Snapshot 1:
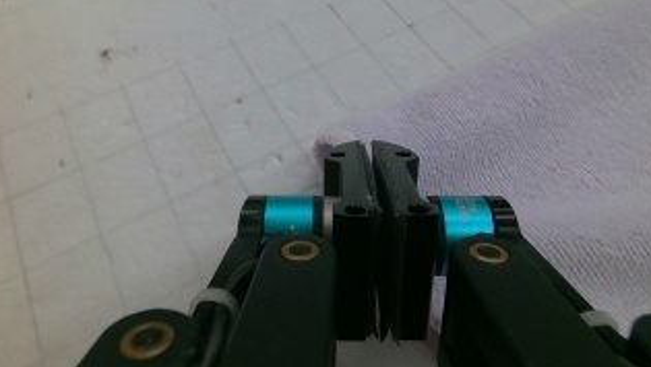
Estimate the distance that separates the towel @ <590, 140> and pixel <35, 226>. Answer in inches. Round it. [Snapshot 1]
About 6in
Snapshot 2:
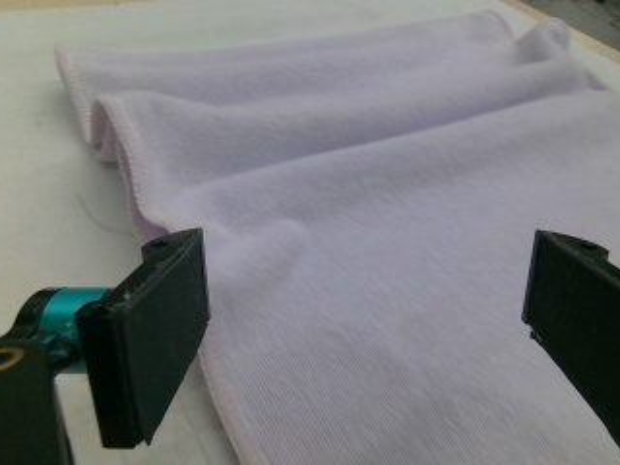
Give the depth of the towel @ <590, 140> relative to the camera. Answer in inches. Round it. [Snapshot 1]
About 5in
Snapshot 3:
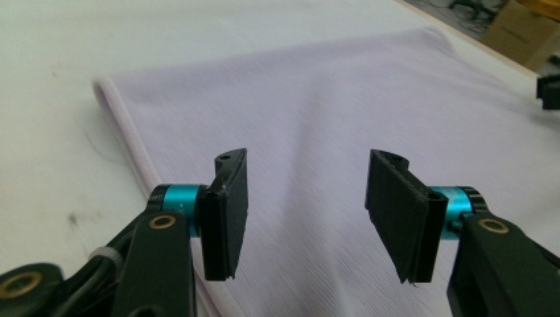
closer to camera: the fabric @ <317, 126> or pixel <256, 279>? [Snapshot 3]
Pixel <256, 279>
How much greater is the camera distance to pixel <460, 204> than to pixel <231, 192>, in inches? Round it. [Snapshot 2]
About 1in
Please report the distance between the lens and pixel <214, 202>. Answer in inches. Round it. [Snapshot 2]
About 7in
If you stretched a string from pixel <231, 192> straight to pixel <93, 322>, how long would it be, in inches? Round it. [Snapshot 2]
About 5in
